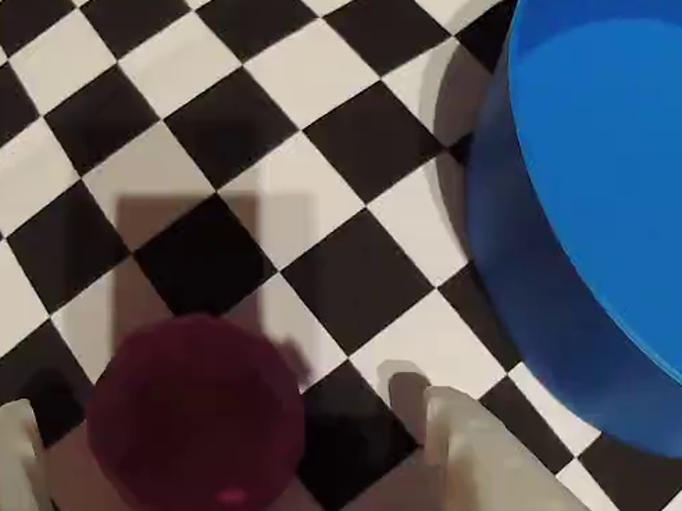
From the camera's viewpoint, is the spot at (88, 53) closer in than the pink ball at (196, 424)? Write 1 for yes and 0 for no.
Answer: 0
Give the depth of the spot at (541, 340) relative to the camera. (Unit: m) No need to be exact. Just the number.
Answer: 0.12
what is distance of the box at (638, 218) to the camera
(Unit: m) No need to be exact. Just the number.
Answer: 0.14
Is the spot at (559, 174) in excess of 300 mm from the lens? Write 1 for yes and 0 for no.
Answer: 0
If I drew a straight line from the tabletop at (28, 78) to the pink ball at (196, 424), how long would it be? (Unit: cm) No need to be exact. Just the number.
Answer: 10
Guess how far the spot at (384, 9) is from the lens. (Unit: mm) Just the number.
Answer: 157
